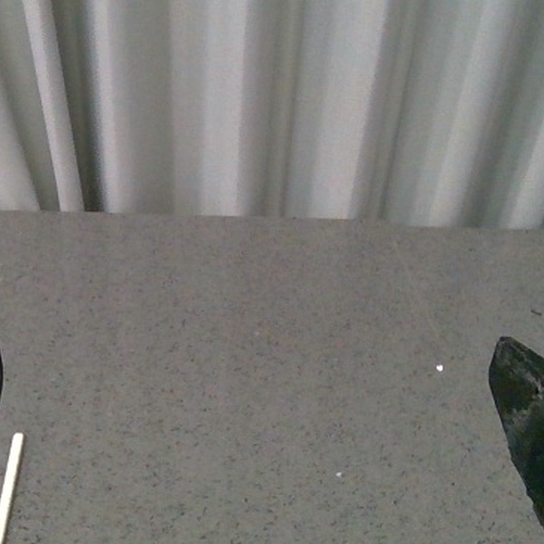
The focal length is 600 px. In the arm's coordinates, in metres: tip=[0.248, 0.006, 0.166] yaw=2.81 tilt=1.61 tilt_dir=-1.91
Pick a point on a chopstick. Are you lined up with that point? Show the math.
Chopstick: at (3, 504)
Spot straight below the gripper: below the image
Offset right in the image ≈ -0.131 m
Offset up in the image ≈ 0.171 m
Image right, in the arm's axes = (cos(yaw), sin(yaw)) = (cos(2.81), sin(2.81)) = (-0.946, 0.326)
Image up, in the arm's axes = (-sin(yaw), cos(yaw)) = (-0.326, -0.946)
Move = offset right × image right + offset up × image up = -0.131 × (-0.946, 0.326) + 0.171 × (-0.326, -0.946) = (0.068, -0.204) m
Goal = tip + move = (0.248, 0.006) + (0.068, -0.204) = (0.316, -0.198) m
Length of the move = √(0.068² + (-0.204)²) = 0.215 m
Lined up (within 0.02 m)? 0.215 ≥ 0.02, so no
